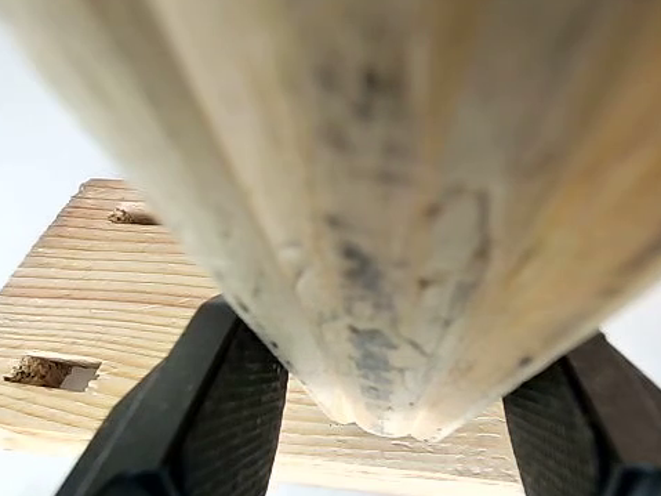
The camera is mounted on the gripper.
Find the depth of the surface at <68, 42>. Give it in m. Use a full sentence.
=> Measured from the camera, the surface at <68, 42> is 0.046 meters away.
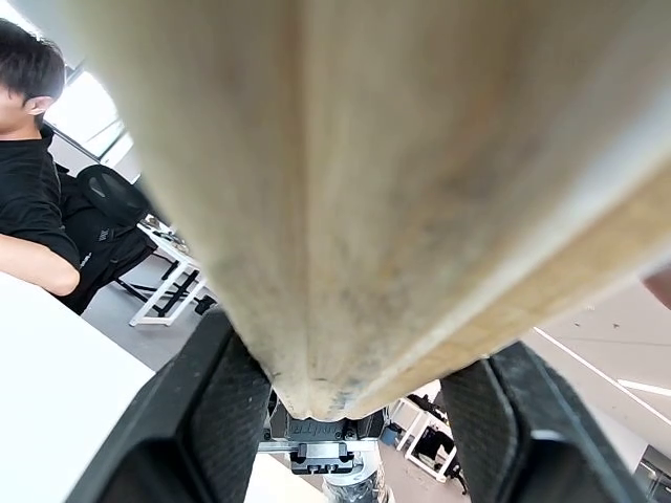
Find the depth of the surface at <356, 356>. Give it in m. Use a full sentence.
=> Measured from the camera, the surface at <356, 356> is 0.064 meters away.
